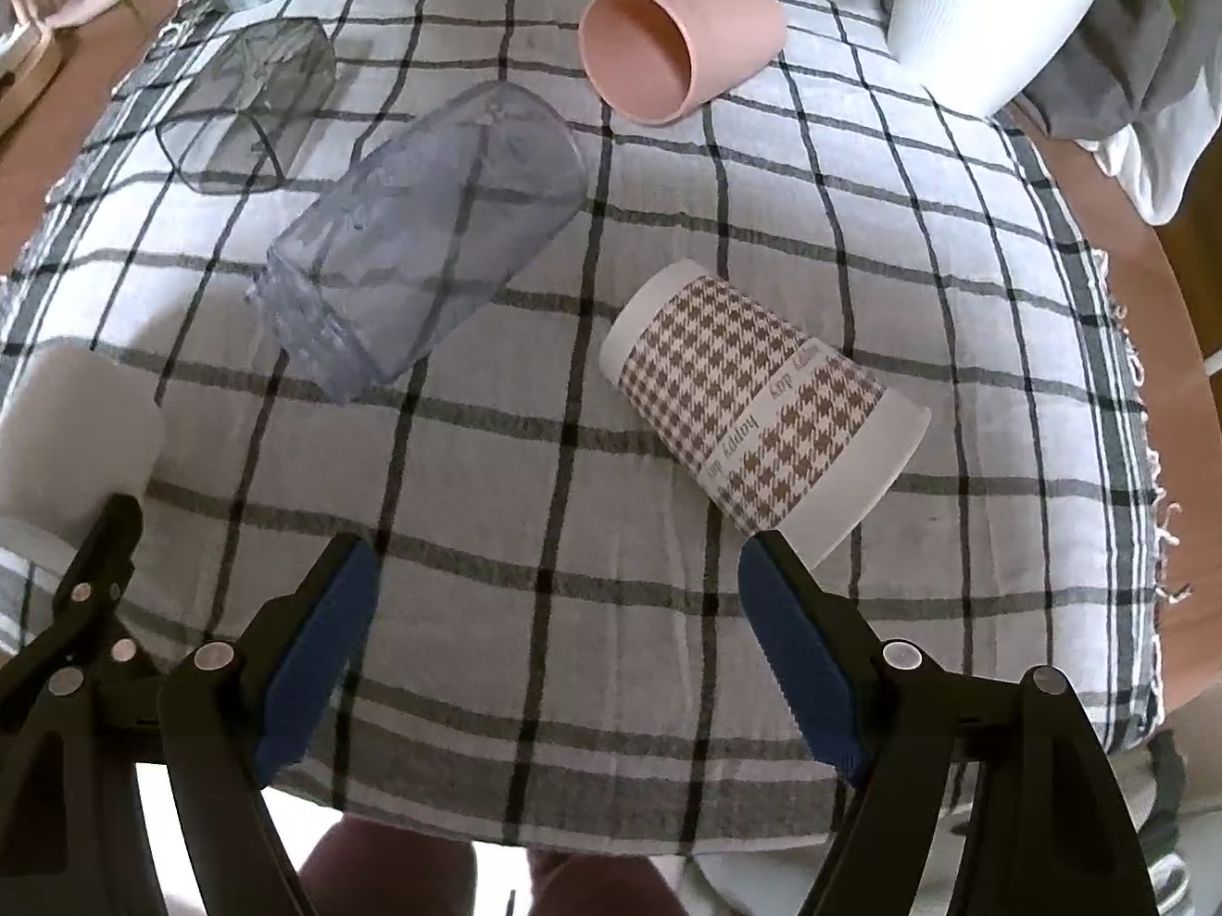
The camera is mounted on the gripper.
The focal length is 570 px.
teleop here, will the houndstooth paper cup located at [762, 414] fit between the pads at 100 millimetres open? yes
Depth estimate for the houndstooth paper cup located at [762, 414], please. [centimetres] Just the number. 14.7
